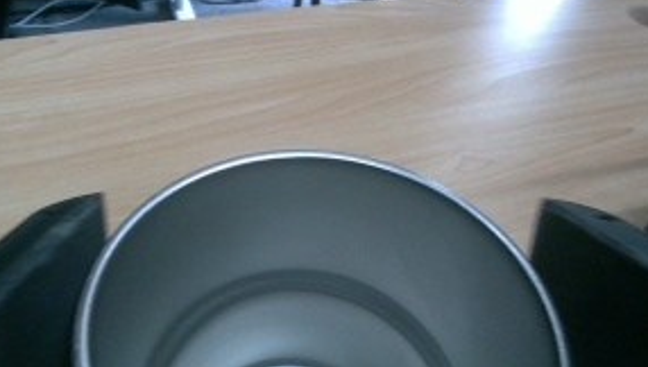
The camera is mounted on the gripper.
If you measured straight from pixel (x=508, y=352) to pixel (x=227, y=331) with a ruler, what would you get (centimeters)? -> That's roughly 5.5 cm.
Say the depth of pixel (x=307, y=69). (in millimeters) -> About 303 mm.
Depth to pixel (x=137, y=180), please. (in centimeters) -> Maybe 21.7 cm.
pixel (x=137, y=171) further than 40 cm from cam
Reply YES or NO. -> NO
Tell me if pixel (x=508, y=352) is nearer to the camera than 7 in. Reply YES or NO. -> YES
